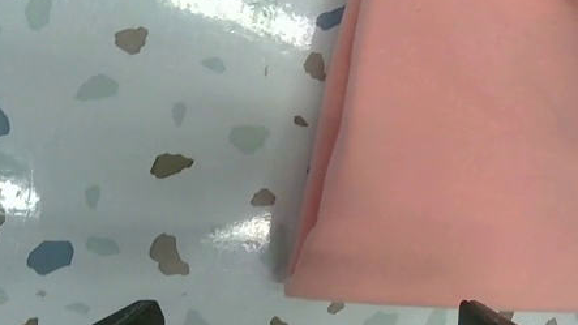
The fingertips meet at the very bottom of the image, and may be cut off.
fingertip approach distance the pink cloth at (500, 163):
8.8 centimeters
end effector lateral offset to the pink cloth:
8.1 centimeters to the right
